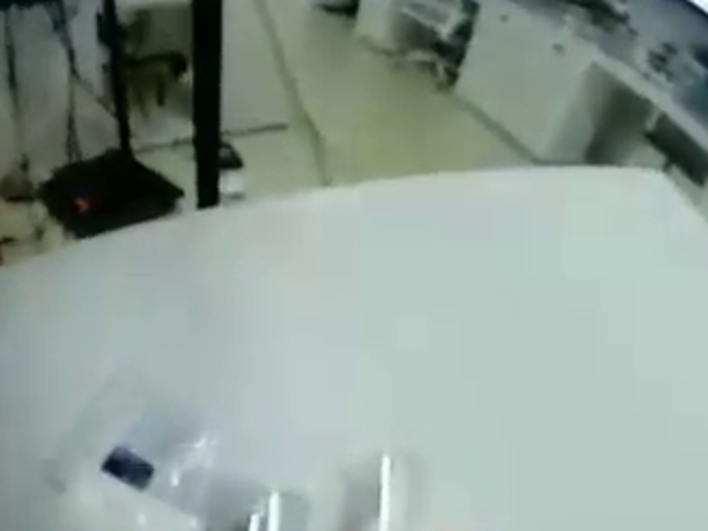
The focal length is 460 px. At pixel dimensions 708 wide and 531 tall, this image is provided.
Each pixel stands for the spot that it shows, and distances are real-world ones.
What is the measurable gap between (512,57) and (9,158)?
2.46 metres

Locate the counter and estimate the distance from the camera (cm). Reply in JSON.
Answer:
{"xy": [542, 363], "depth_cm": 26.6}

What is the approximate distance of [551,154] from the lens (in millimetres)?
2359

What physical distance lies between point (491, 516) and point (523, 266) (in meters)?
0.20

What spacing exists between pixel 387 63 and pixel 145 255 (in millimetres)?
3252

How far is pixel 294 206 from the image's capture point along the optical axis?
0.32 meters

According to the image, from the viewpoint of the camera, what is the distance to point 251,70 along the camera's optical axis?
1.69 m

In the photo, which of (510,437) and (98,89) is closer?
(510,437)

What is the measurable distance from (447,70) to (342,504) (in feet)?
10.63

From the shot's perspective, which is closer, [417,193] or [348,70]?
[417,193]

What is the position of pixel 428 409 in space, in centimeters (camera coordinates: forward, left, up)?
(22.2, -4.0, -7.1)

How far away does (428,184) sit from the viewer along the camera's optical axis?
0.38 m

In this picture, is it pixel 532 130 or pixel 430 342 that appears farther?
pixel 532 130

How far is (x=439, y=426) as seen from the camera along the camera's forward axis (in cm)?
21.6

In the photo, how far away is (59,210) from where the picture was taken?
4.054 feet

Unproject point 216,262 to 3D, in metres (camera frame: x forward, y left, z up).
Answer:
(0.260, 0.081, 0.003)

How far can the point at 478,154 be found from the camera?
2.29 metres

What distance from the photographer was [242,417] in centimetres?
19.3
